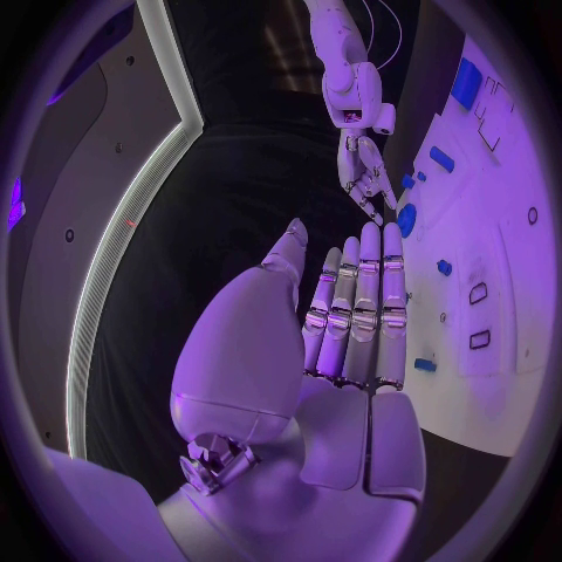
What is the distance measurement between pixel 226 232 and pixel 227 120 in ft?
3.717

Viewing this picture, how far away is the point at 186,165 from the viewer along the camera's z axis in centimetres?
107.0

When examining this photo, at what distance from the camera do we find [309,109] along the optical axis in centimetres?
90.4

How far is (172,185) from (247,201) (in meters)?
0.795

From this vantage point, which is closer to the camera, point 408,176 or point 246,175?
point 408,176

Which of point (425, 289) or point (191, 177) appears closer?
point (425, 289)

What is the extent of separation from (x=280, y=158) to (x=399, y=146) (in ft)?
2.347

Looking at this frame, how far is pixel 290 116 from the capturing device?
984 millimetres

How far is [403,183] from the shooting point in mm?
277

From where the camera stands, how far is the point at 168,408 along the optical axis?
57.3 centimetres

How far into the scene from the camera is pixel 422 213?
8.65 inches

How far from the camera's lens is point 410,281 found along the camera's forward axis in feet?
0.761

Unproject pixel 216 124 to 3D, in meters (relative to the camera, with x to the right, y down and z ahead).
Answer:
(-0.679, -1.262, 1.214)

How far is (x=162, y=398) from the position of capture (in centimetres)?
58.8

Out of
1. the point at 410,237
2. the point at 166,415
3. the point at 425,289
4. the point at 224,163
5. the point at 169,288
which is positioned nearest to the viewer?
the point at 425,289

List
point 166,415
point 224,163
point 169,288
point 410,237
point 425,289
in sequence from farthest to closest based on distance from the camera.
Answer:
point 224,163 → point 169,288 → point 166,415 → point 410,237 → point 425,289

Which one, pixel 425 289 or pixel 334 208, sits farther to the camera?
pixel 334 208

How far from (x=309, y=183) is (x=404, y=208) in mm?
618

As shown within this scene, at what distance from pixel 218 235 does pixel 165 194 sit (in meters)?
0.754

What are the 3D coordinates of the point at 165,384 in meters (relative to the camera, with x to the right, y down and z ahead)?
(-0.601, 0.423, 0.608)

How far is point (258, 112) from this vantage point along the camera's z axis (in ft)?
3.445

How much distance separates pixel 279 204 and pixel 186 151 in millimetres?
1184

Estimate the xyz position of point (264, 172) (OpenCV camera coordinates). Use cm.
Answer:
(-11.8, -52.4, 86.8)
